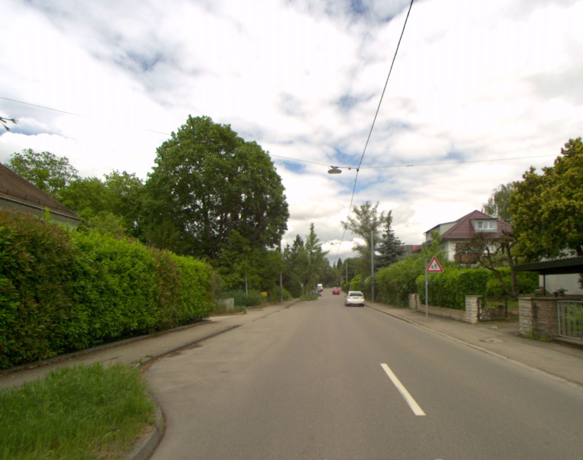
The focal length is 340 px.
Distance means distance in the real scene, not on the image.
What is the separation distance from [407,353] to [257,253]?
28355 millimetres

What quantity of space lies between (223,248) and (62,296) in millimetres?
32642

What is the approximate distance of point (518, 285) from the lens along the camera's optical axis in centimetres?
1837

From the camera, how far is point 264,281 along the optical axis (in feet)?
117

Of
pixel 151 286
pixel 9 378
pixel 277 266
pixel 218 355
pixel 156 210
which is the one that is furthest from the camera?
pixel 156 210

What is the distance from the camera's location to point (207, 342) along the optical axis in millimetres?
11404

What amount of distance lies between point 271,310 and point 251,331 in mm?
15161

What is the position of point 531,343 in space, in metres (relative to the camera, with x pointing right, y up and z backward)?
(6.82, -3.16, -8.75)

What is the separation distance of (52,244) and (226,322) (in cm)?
1214

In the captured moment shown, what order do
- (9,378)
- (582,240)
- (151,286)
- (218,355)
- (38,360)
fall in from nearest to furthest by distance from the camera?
(9,378), (38,360), (218,355), (151,286), (582,240)

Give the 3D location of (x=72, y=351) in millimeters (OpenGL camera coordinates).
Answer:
(-4963, -2809, -8023)

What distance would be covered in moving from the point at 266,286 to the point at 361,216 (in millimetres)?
30296

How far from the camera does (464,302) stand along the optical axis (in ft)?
45.7

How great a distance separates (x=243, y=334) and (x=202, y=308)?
124 inches

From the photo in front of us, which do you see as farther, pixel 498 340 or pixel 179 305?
pixel 179 305

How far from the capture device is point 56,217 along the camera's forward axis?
19131 millimetres

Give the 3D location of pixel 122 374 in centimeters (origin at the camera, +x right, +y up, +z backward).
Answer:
(-298, -260, -610)

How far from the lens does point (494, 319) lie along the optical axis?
14.0 metres

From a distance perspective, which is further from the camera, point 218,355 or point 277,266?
point 277,266

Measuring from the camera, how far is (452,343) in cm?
981

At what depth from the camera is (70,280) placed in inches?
323

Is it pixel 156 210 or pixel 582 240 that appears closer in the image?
pixel 582 240

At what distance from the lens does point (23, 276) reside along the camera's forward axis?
6.81m
